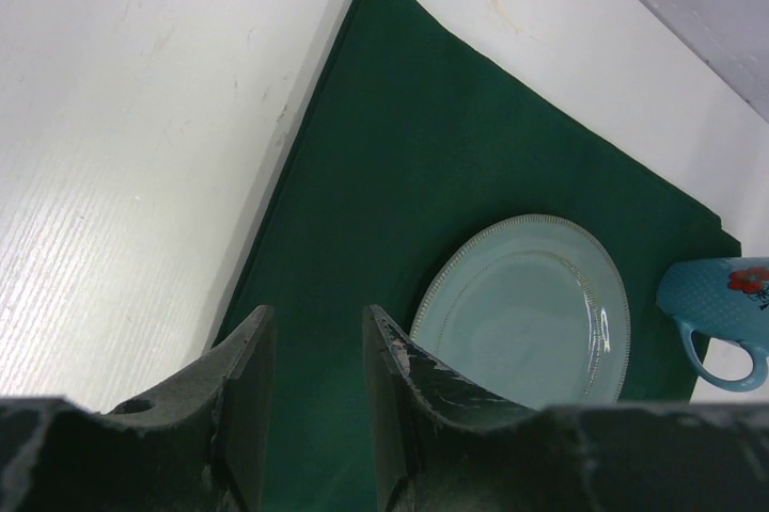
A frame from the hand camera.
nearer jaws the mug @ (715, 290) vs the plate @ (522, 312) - the plate
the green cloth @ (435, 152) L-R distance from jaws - right 3.2 inches
